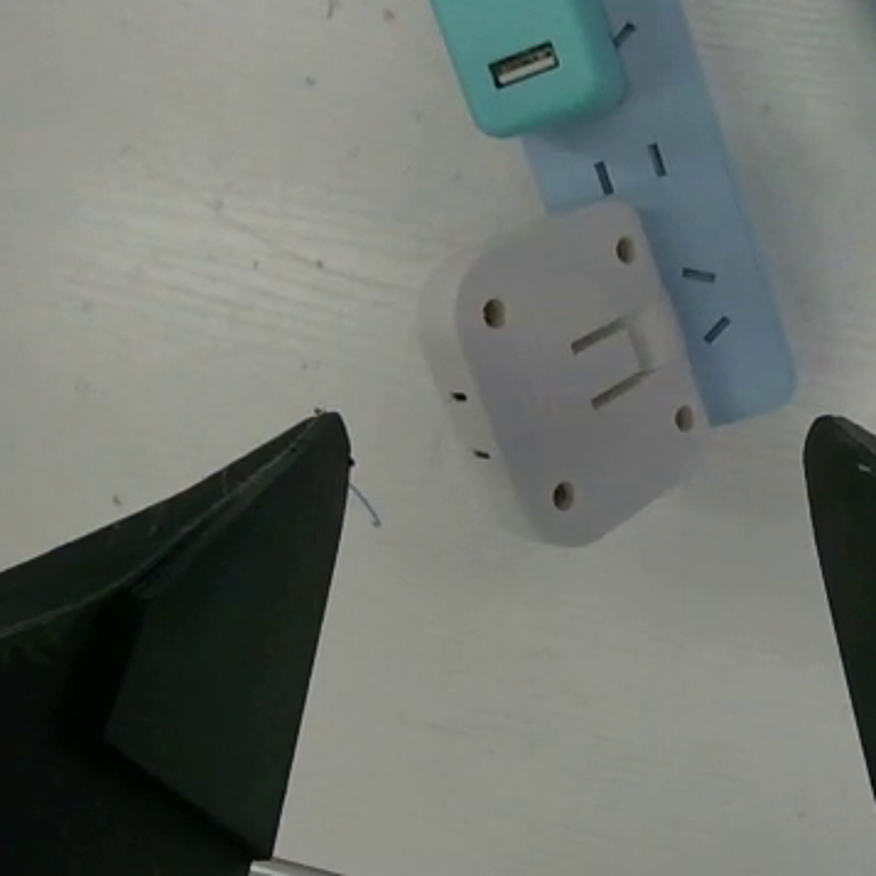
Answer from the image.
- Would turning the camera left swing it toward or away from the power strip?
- Away from.
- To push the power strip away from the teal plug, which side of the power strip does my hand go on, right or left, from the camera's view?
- Left.
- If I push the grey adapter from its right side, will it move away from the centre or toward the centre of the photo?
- Toward the centre.
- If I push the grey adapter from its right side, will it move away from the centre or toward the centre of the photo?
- Toward the centre.
